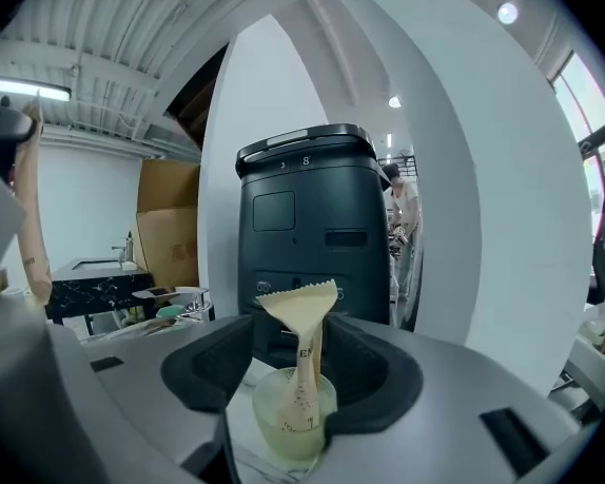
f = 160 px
The z-distance from the camera to the dark bin at <313, 234> is 46.7 centimeters.
The estimated depth of the spot at pixel <345, 108> from the camera is 373.0 centimeters.
As far as I can tell, the spot at pixel <201, 235> is 64.9 centimeters from the camera.
From the viewpoint of this photo, the spot at pixel <378, 212> is 45.5 centimeters away.
